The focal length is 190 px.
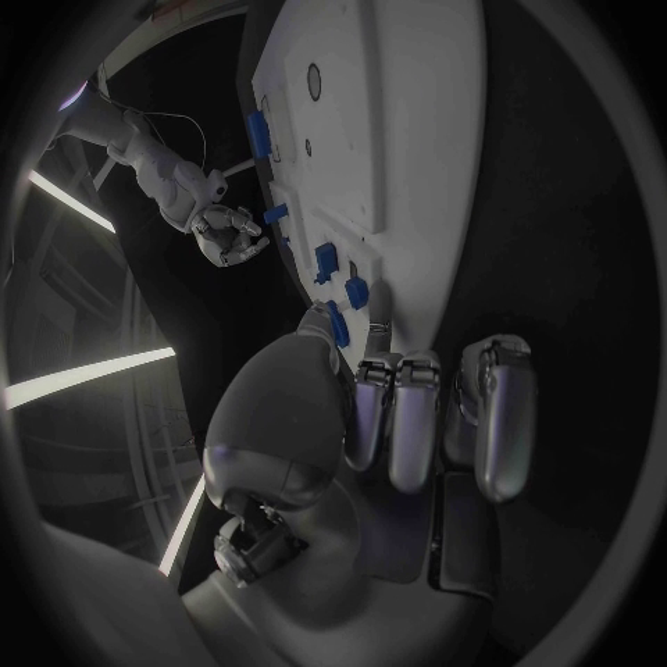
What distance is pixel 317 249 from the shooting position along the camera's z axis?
17.0 cm

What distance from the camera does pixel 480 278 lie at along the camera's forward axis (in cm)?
6.9

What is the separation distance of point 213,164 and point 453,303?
1370 millimetres

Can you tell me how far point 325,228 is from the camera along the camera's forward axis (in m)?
0.168

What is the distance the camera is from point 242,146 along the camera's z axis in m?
0.846

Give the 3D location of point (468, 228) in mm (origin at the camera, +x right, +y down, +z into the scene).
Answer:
(57, -37, 64)

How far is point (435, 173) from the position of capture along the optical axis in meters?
0.061

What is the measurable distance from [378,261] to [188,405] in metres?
1.482

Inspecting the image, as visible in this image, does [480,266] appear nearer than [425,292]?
Yes

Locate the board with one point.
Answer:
(403, 113)

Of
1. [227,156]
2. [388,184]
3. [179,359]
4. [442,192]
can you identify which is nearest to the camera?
[442,192]

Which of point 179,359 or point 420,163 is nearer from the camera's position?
point 420,163

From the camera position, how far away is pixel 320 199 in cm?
15.5

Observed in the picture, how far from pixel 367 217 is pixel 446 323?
2.69 inches

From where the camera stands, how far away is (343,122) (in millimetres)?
82

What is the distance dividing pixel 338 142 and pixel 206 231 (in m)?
0.328

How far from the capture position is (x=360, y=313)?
19.4cm

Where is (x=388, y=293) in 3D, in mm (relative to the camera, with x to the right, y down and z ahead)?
(37, -23, 129)
